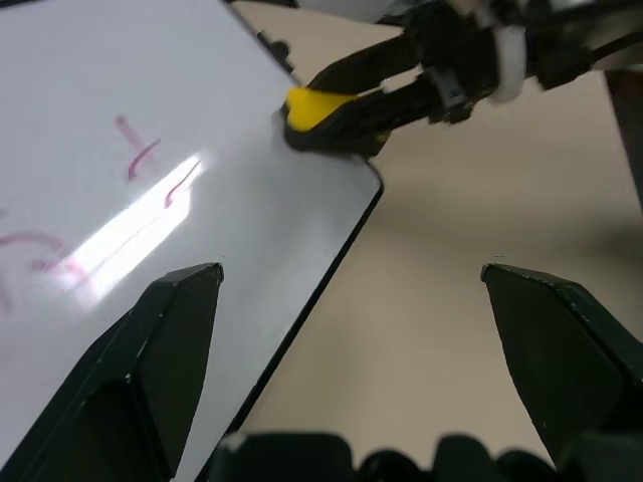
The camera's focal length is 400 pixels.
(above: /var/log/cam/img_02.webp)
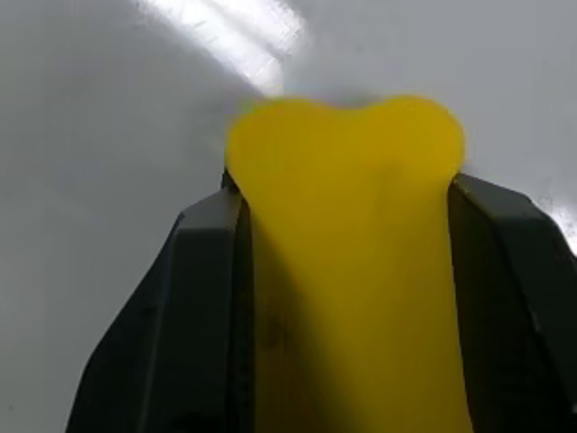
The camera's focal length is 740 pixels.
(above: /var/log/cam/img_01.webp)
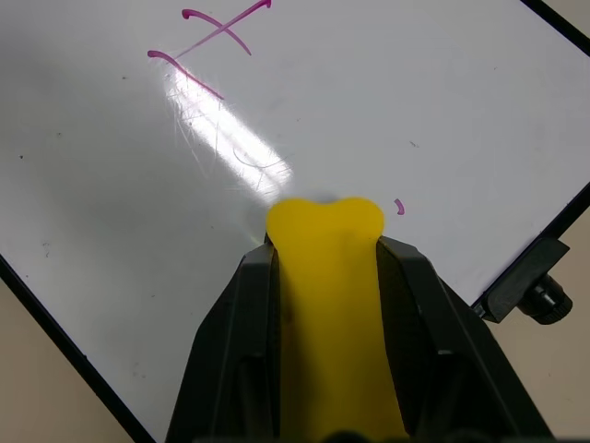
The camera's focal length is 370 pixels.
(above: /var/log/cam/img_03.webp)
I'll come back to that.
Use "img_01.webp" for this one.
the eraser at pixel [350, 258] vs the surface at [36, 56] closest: the eraser at pixel [350, 258]
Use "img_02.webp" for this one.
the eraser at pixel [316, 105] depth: 24 centimetres
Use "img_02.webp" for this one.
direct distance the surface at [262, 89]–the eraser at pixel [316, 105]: 4 centimetres
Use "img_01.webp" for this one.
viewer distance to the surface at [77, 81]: 12 centimetres
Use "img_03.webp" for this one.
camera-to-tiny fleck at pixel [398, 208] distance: 12 centimetres
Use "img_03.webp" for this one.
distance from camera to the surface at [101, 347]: 10 centimetres
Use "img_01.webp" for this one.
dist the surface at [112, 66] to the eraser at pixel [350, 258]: 5 centimetres
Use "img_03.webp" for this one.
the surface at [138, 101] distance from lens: 12 centimetres
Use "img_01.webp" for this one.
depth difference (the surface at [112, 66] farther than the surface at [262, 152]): 2 centimetres
